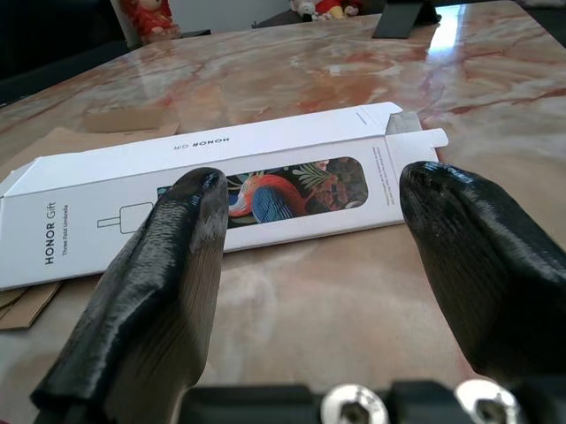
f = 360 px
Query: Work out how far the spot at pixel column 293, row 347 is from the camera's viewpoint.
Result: Estimated at 14.8cm.
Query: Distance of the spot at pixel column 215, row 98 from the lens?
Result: 42.4cm or so.
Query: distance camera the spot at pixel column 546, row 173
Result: Close to 20.9cm.
